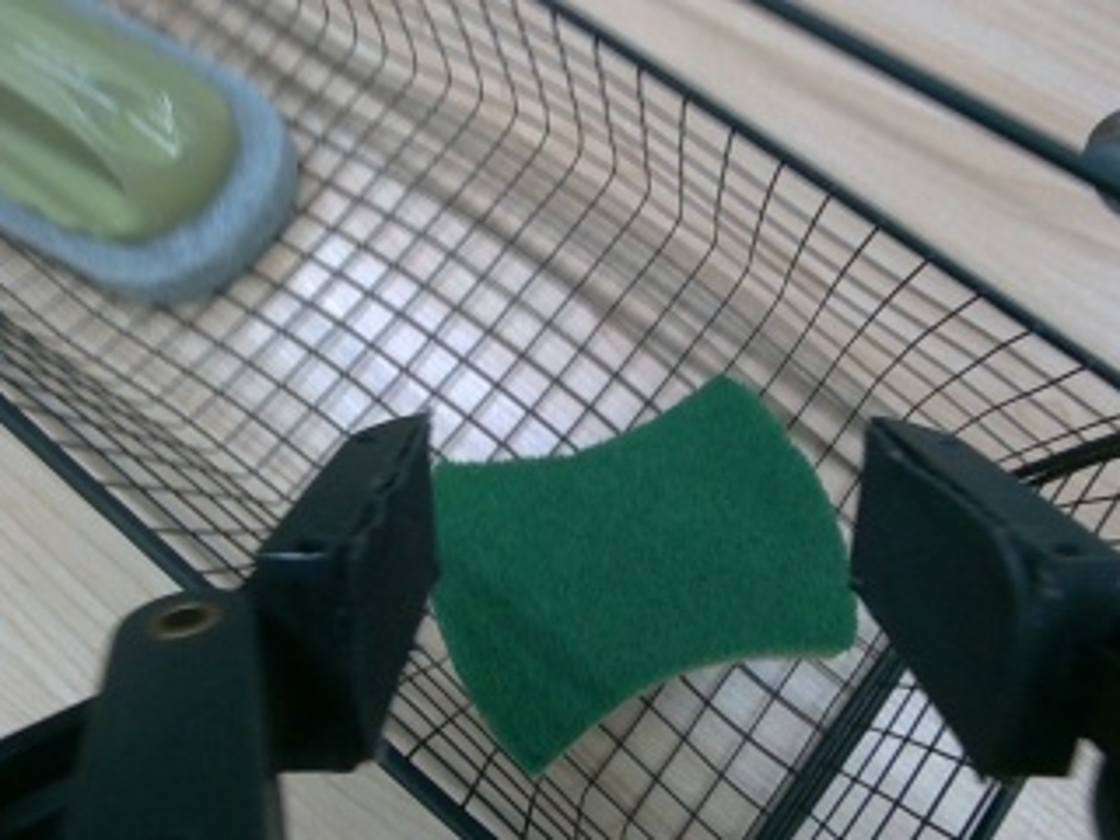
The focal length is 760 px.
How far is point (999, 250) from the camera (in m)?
0.241
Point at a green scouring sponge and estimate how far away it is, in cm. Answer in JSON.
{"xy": [645, 565], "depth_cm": 18.2}
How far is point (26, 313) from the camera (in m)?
0.243
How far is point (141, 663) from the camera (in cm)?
6.1
